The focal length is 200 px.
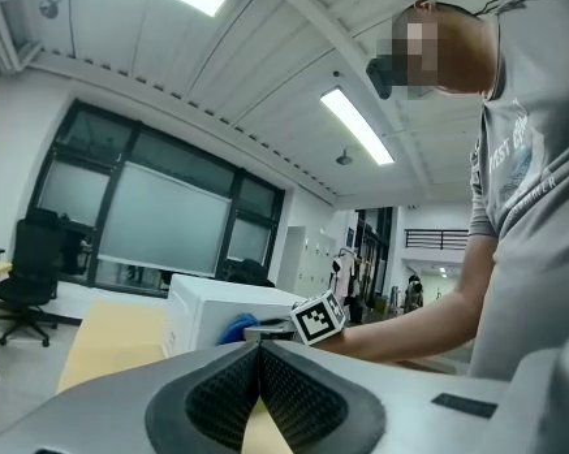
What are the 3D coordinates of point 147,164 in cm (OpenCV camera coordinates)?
(-189.7, -92.9, 235.2)

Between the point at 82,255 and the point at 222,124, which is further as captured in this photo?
the point at 222,124

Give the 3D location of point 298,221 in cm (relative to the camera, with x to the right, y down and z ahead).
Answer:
(27.0, -9.9, 370.5)

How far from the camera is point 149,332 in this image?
0.594 m

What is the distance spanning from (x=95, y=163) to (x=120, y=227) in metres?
0.895

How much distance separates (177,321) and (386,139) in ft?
9.588

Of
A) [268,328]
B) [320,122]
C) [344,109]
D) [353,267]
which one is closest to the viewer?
[268,328]

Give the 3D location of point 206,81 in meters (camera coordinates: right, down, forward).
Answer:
(-0.840, -1.697, 1.893)

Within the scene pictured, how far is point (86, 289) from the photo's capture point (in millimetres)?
1594

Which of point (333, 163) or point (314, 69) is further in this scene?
point (333, 163)

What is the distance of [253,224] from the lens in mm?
3445

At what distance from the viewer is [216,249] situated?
2.985 meters

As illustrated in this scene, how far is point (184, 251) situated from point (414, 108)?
3393 mm

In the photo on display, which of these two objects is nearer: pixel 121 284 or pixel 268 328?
pixel 268 328

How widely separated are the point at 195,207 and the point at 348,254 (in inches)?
129.26

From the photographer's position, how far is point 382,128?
223.5cm

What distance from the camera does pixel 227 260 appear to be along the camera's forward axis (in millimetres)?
3035

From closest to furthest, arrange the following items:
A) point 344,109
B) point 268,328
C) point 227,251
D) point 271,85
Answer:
point 268,328 < point 344,109 < point 271,85 < point 227,251

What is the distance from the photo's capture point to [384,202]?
3681mm

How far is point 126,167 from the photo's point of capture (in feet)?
6.920

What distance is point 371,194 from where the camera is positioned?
3916 mm

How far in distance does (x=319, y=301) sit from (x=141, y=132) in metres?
3.200

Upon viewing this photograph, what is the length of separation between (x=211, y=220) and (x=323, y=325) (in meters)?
2.918
